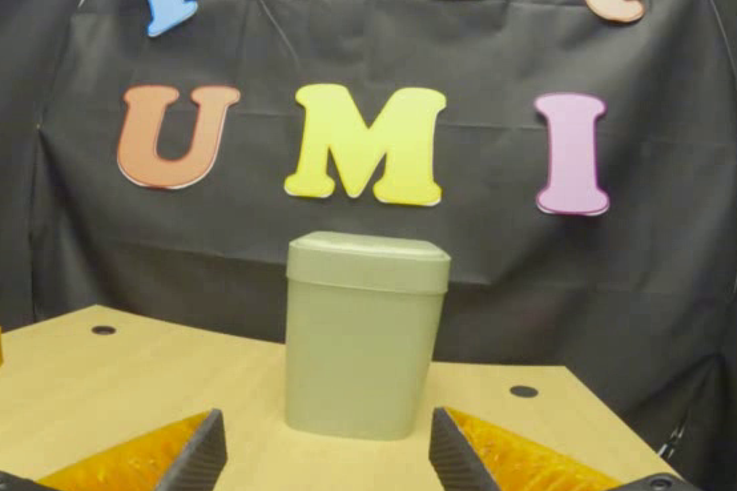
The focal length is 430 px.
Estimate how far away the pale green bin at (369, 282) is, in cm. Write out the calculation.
True span ≈ 18.6 cm
Edges: (288, 329), (434, 343)
Apparent span = √((434 - 288)² + (343 - 329)²) = 147 px
Depth = focal length · true span / apparent span = 430 · 18.6 / 147 = 54.4 cm
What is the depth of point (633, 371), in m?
0.765
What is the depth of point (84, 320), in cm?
87.6
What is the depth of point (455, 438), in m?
0.128
